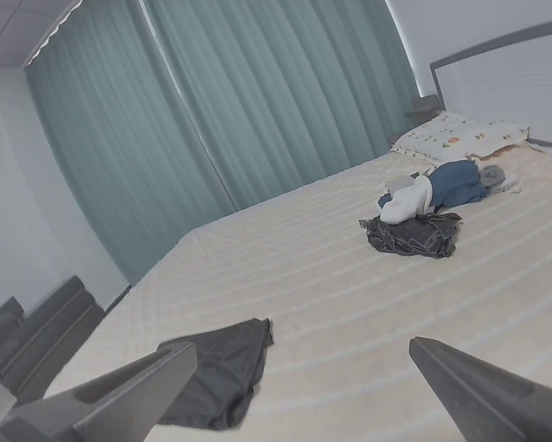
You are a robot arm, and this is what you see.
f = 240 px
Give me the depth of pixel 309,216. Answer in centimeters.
~101.9 centimeters

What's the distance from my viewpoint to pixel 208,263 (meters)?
~1.025 meters

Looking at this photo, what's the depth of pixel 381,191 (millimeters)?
~905 millimeters

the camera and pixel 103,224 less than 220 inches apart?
Yes

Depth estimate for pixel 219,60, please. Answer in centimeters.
~155.4 centimeters

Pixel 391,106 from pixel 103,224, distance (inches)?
~114.3 inches

